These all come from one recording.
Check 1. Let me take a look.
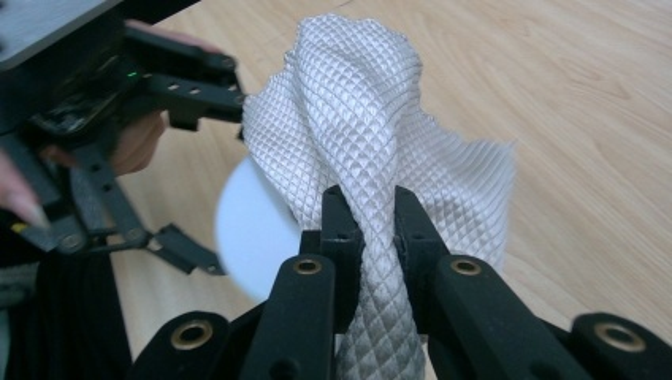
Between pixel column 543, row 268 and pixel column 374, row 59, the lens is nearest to pixel column 374, row 59.
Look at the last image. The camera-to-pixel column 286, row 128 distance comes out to 0.126 metres.
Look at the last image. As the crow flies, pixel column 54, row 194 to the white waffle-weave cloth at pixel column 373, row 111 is 0.135 metres.
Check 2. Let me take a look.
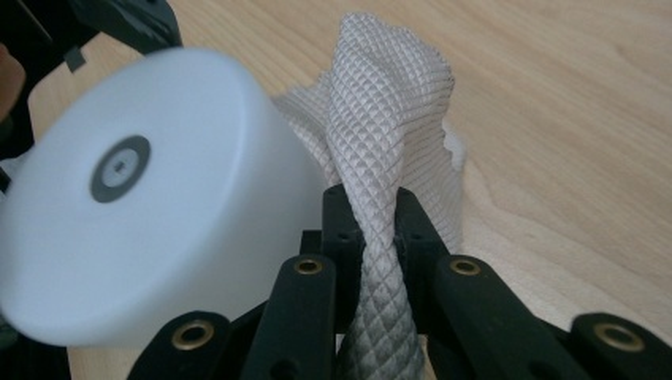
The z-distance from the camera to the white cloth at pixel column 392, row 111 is 0.086 metres.
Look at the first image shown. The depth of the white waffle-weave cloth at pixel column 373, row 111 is 0.094 metres.
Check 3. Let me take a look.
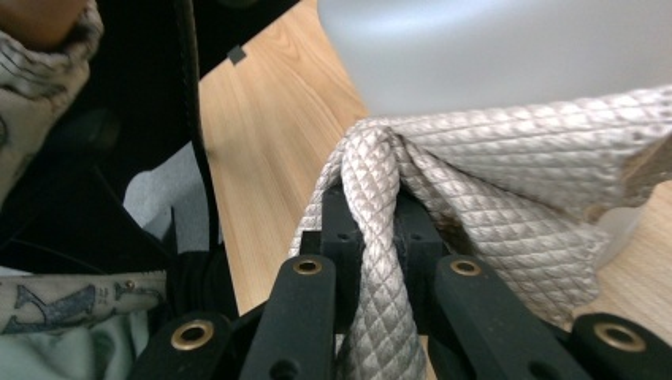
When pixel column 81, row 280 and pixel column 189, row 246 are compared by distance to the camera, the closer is pixel column 81, row 280.
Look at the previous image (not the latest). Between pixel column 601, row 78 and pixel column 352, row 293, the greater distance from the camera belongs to pixel column 601, row 78.
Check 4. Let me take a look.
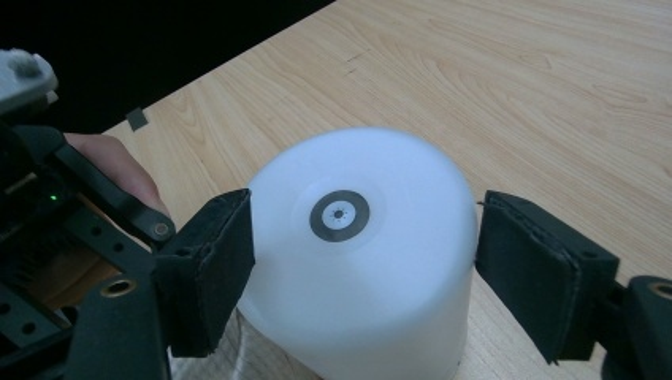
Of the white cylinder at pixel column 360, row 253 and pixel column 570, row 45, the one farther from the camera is pixel column 570, row 45.
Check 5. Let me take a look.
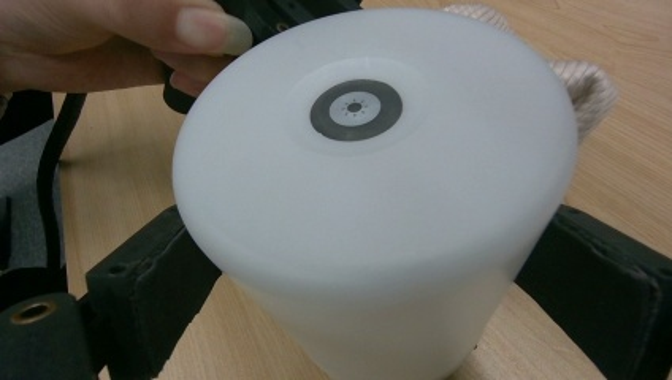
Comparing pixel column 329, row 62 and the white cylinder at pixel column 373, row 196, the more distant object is pixel column 329, row 62.
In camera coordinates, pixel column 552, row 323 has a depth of 0.146 metres.
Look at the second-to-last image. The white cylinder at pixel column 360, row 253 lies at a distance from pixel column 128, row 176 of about 0.106 metres.
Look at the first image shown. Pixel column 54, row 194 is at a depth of 0.140 metres.
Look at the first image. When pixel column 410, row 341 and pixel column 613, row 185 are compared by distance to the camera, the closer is pixel column 410, row 341.
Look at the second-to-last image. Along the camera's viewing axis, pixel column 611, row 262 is 0.061 metres out.
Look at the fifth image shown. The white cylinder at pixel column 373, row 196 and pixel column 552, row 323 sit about 0.141 metres from each other.
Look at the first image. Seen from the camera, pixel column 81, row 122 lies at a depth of 0.146 metres.
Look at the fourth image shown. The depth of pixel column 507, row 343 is 0.178 metres.
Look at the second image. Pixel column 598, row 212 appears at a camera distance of 0.151 metres.
